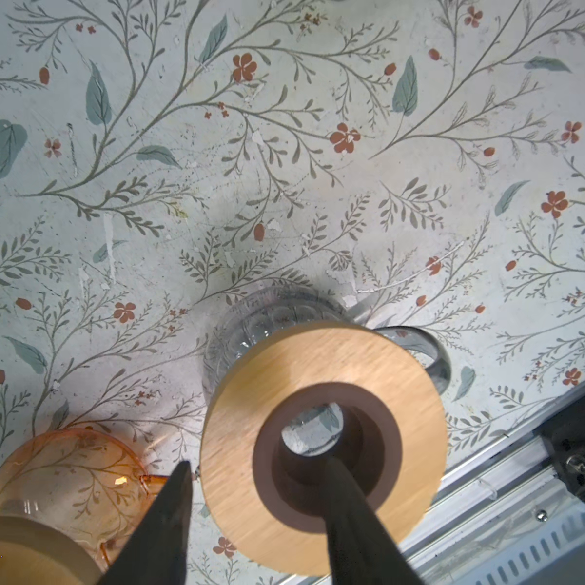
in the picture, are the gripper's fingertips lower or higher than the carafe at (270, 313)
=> The gripper's fingertips are lower in the picture.
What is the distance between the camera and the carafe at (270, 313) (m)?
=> From the lens, the carafe at (270, 313) is about 0.210 m away.
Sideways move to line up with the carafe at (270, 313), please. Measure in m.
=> Lining my fingers up with the carafe at (270, 313) takes a sideways move of 0.011 m to the right.
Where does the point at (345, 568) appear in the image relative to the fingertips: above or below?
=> The point at (345, 568) appears below the fingertips in the image.
